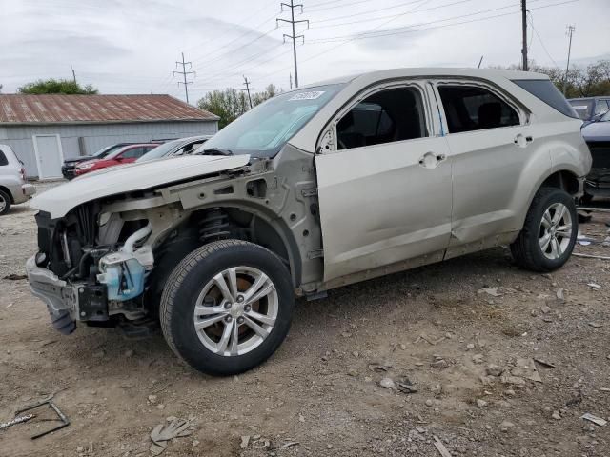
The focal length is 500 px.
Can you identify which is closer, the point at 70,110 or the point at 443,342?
the point at 443,342

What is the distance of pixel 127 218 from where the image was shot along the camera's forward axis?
10.0 ft

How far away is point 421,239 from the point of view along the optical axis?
152 inches

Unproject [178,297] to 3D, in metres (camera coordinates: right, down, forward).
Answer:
(-0.73, 0.40, 2.88)

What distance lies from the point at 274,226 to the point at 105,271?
1105 millimetres

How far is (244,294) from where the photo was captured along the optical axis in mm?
3107

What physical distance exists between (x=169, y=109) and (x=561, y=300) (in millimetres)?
28087

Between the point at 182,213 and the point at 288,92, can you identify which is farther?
the point at 288,92

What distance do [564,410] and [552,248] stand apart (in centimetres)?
249

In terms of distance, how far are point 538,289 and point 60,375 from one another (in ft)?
12.8

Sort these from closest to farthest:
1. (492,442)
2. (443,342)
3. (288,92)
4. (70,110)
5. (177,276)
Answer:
(492,442) → (177,276) → (443,342) → (288,92) → (70,110)

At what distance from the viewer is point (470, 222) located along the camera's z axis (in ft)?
13.6

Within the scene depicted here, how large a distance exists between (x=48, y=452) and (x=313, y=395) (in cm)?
140

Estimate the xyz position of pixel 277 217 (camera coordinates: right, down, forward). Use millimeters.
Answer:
(-180, -73, 3330)

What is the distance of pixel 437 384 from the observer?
2.99 meters

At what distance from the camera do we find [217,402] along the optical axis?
9.46ft

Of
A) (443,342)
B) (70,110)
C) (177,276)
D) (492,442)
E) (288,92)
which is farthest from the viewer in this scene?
(70,110)

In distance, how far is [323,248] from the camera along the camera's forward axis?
3438 mm

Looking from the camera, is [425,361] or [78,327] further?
[78,327]

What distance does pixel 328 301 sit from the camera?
4.41m

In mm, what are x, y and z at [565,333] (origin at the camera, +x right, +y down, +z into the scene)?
(1858, 751, 3574)

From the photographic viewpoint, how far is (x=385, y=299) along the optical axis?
437cm

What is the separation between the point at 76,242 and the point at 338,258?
1.70 metres
